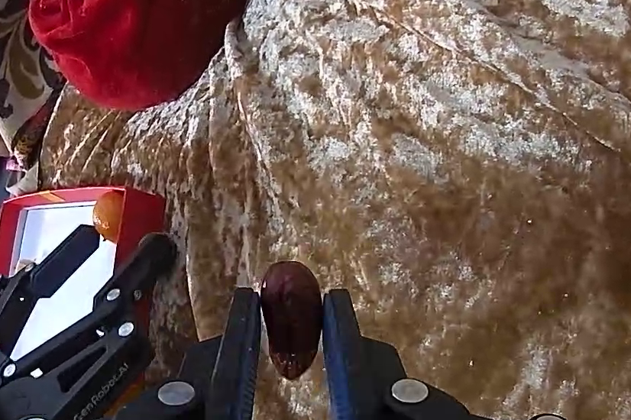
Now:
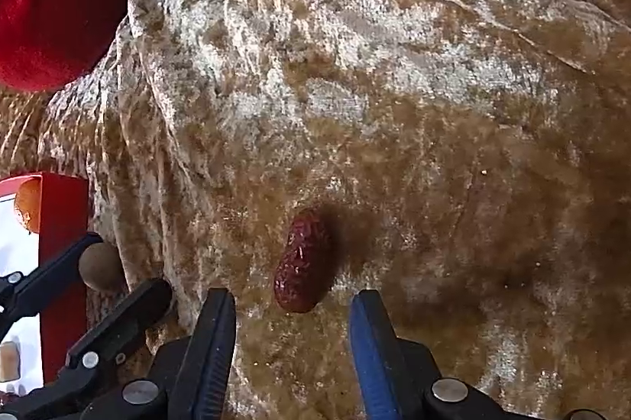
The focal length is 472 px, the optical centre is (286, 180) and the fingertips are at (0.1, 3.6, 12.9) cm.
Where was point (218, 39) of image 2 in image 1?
[313, 89]
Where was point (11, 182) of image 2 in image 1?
[87, 190]
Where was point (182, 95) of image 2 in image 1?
[277, 135]
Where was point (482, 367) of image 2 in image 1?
[515, 378]
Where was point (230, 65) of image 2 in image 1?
[323, 113]
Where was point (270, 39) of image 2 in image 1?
[361, 95]
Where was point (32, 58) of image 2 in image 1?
[126, 79]
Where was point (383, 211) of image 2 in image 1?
[446, 247]
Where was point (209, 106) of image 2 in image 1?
[302, 146]
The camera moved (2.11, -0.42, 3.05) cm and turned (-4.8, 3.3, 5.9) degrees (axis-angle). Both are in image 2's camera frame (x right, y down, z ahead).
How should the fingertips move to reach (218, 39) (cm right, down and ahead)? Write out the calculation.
Same point in image 1: (313, 89)
Lens distortion: too large to triangulate
Estimated depth ≈ 17.5 cm
Right of the camera ≈ -2.7 cm
Down from the camera ≈ -5.5 cm
From the fingertips = (right, down, depth) - fingertips = (-2.7, -5.5, 17.5) - (0.1, 3.6, 12.9) = (-2.8, -9.1, 4.6) cm
If I closed now, would that point be between the fingertips? no
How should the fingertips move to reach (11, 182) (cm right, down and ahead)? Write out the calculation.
Same point in image 1: (87, 190)
Lens distortion: too large to triangulate
Estimated depth ≈ 25.5 cm
Right of the camera ≈ -17.0 cm
Down from the camera ≈ 0.1 cm
From the fingertips = (right, down, depth) - fingertips = (-17.0, 0.1, 25.5) - (0.1, 3.6, 12.9) = (-17.1, -3.5, 12.6) cm
If I closed now, would that point be between the fingertips? no
